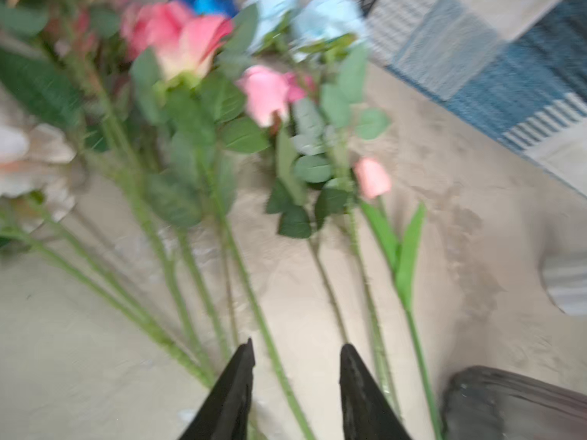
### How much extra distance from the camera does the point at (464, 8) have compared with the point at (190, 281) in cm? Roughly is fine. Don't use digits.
thirteen centimetres

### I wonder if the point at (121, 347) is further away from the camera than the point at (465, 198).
no

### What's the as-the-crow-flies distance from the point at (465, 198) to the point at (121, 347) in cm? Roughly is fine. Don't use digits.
forty-three centimetres

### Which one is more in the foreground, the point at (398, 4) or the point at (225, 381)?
the point at (225, 381)

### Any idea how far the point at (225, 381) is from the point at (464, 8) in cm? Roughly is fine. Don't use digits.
forty-eight centimetres

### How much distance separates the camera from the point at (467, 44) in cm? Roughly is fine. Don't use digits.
thirty-seven centimetres

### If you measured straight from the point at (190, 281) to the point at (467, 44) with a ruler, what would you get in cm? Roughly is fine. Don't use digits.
forty-seven centimetres

